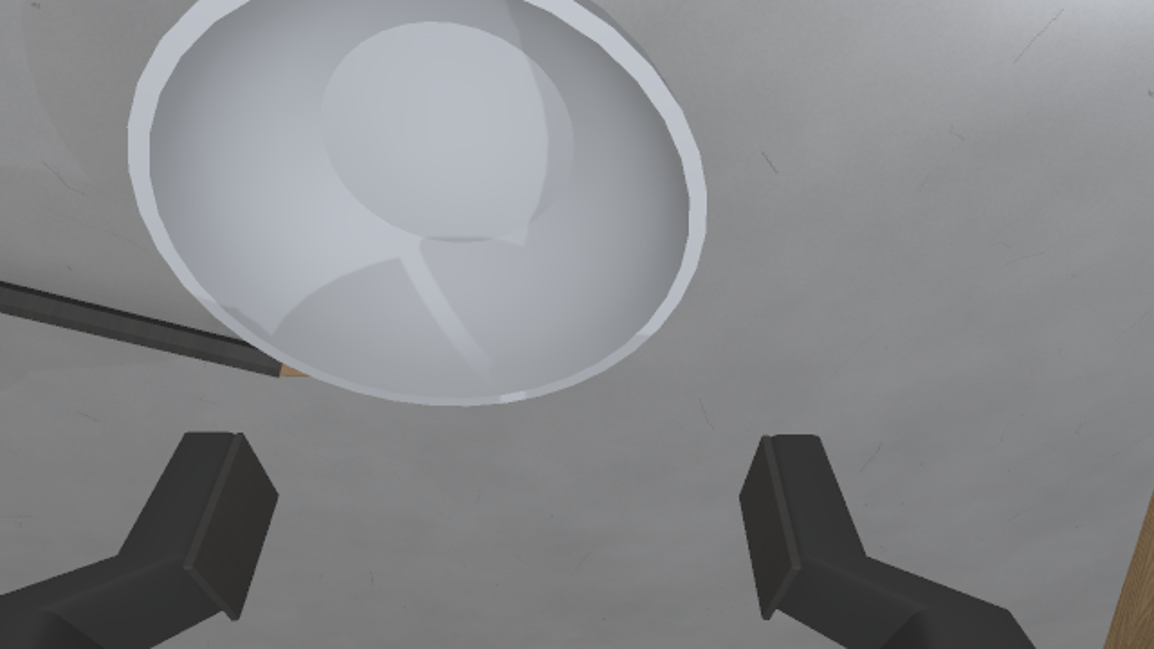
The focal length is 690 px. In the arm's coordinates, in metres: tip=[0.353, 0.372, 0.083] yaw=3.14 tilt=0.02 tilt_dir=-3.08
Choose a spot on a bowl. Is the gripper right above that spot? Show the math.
Bowl: pixel (421, 188)
Spot straight below the gripper: (516, 302)
Offset right in the picture ≈ -0.020 m
Offset up in the picture ≈ 0.025 m
Picture right, in the arm's axes = (cos(yaw), sin(yaw)) = (cos(3.14), sin(3.14)) = (-1.000, 0.002)
Picture up, in the arm's axes = (-sin(yaw), cos(yaw)) = (-0.002, -1.000)
Move = offset right × picture right + offset up × picture up = -0.020 × (-1.000, 0.002) + 0.025 × (-0.002, -1.000) = (0.020, -0.025) m
Goal = tip + move = (0.353, 0.372) + (0.020, -0.025) = (0.373, 0.347) m
Length of the move = √(0.020² + (-0.025)²) = 0.032 m
Lined up (within 0.02 m)? 0.032 ≥ 0.02, so no
